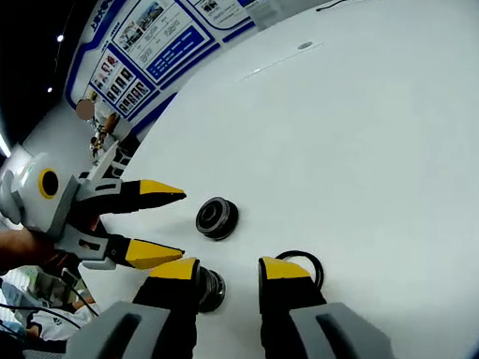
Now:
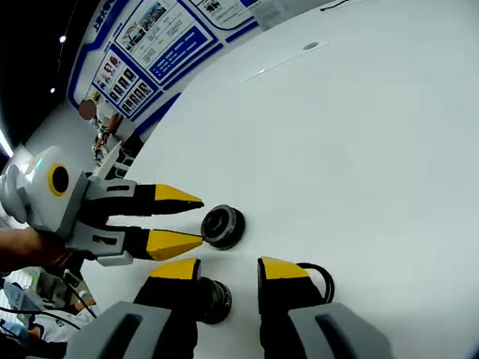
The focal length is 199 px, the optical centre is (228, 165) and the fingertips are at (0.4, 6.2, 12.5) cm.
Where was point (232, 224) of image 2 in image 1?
[225, 215]
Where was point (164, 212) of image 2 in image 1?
[150, 206]
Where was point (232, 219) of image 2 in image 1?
[225, 211]
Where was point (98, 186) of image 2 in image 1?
[87, 188]
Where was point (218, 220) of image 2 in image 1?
[213, 212]
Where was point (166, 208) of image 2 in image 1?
[152, 202]
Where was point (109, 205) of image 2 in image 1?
[98, 204]
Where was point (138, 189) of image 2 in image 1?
[124, 186]
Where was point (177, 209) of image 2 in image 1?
[162, 202]
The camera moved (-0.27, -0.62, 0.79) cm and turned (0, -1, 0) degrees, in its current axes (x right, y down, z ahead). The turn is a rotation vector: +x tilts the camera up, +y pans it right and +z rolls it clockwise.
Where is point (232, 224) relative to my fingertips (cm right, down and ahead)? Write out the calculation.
In image 1: (225, 215)
Lens distortion: small
Without the rotation = (225, 215) rotated by (0, 1, 0) degrees = (228, 215)
Shift in y = 215 - 224 = -9 px, too small to triangulate
Depth ~ 17.2 cm
Right of the camera = (x - centre x) * depth / focal length = (232 - 228) * 17.2 / 199 = 0.3 cm
Down from the camera = (y - centre y) * depth / focal length = (224 - 165) * 17.2 / 199 = 5.1 cm
Offset = (right, down, depth) - fingertips = (0.3, 5.1, 17.2) - (0.4, 6.2, 12.5) = (-0.1, -1.1, 4.7) cm
If I closed now, would that point be between the fingertips? no
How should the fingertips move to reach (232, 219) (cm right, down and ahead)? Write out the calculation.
In image 1: (225, 211)
Lens distortion: small
Without the rotation = (225, 211) rotated by (0, 1, 0) degrees = (228, 211)
Shift in y = 211 - 219 = -8 px, too small to triangulate
Depth ~ 17.4 cm
Right of the camera ~ 0.3 cm
Down from the camera ~ 4.9 cm
Offset = (right, down, depth) - fingertips = (0.3, 4.9, 17.4) - (0.4, 6.2, 12.5) = (-0.1, -1.3, 4.9) cm
If I closed now, would that point be between the fingertips? no
